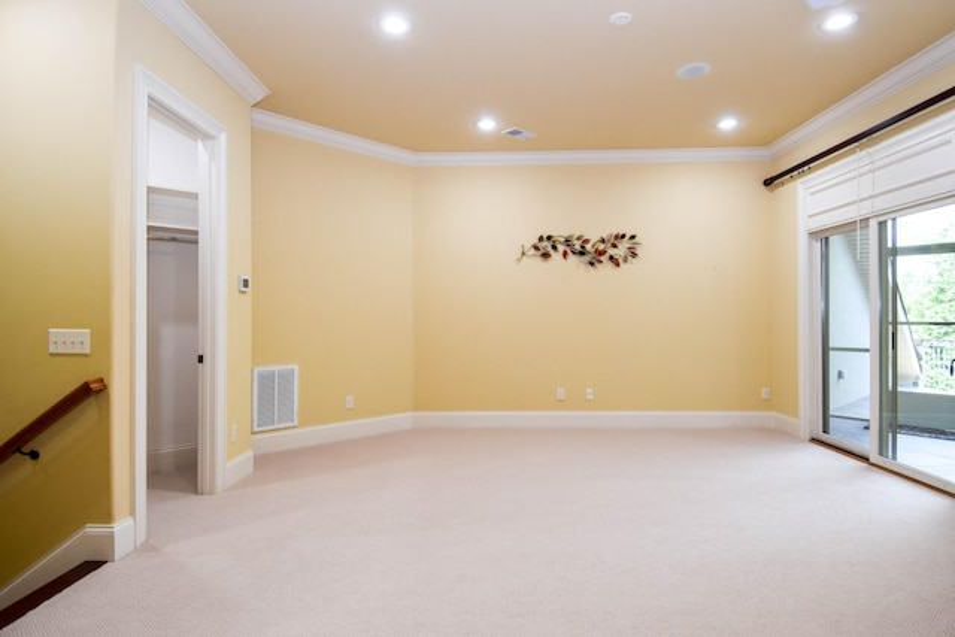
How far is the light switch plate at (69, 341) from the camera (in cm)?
255.5
